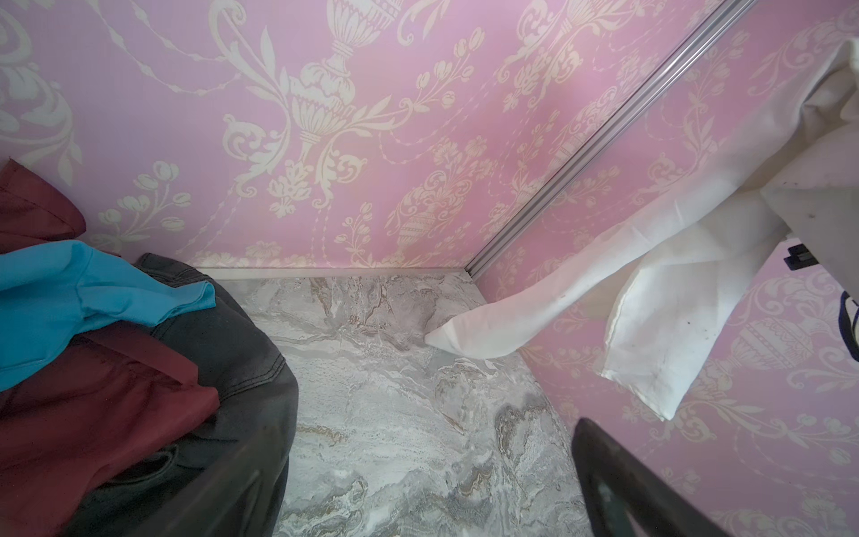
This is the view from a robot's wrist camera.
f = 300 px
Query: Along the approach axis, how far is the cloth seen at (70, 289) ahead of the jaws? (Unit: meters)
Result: 0.148
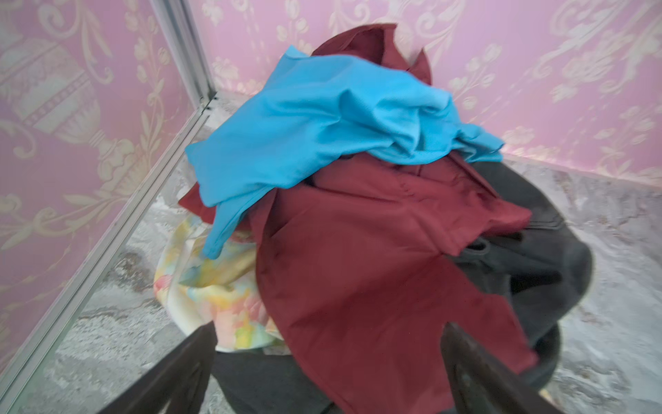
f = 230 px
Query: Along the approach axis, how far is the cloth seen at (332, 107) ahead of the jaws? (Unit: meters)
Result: 0.168
